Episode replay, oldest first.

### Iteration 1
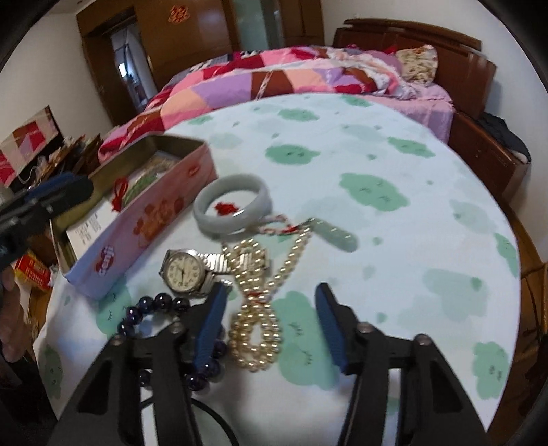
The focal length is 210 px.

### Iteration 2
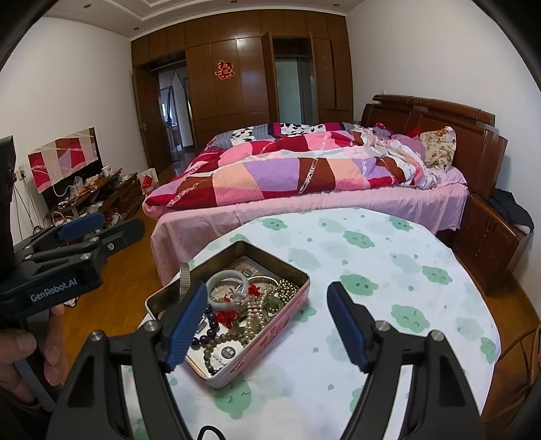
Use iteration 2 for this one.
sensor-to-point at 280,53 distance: 261.6 cm
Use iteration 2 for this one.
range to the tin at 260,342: 22.3 cm
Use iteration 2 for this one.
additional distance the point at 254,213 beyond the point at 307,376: 68.5 cm
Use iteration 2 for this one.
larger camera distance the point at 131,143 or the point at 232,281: the point at 131,143
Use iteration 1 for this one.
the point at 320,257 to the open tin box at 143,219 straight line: 15.7 cm
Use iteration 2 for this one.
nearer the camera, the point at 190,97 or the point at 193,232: the point at 193,232
